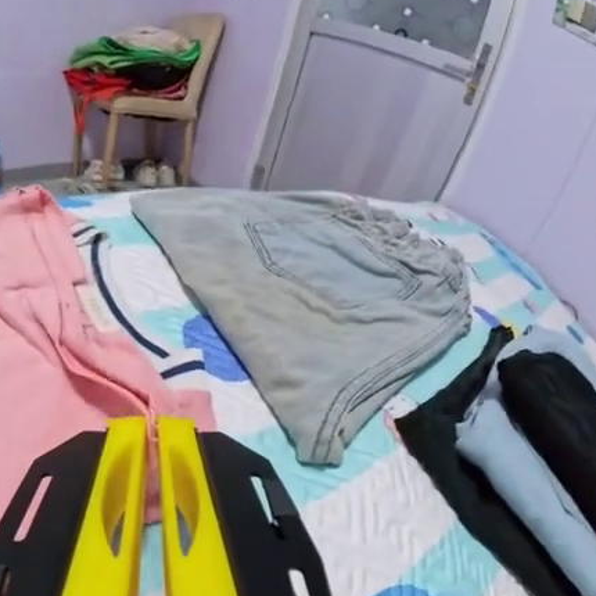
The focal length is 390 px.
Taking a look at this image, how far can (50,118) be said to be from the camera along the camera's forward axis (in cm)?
137.0

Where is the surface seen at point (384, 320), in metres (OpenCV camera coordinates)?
(0.082, 0.019, 0.379)

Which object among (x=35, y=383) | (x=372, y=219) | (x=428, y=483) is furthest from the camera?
(x=372, y=219)

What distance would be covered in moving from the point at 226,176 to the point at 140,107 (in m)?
0.476

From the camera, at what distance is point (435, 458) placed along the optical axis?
272 millimetres

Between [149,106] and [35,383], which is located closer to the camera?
[35,383]

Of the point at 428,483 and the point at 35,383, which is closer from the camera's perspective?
the point at 35,383

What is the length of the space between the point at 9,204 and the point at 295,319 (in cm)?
28.7

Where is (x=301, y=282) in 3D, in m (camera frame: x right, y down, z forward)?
(0.003, -0.015, 0.368)

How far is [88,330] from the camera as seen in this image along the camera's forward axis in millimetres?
221

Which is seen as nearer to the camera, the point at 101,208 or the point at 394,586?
the point at 394,586

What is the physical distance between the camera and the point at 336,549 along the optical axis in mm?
186

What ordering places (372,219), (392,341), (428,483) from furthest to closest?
1. (372,219)
2. (392,341)
3. (428,483)

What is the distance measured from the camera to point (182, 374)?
235mm

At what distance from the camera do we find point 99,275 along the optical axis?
28.0 centimetres

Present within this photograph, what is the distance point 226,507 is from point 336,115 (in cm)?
145.4

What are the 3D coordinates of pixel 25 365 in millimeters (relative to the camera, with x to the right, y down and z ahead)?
(-152, 31, 180)

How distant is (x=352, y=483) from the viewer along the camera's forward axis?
0.756ft

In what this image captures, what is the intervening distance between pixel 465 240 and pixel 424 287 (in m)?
0.582

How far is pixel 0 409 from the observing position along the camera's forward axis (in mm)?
152

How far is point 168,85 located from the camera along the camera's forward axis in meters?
1.366

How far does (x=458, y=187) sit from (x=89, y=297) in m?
1.131

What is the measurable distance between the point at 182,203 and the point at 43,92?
4.687ft
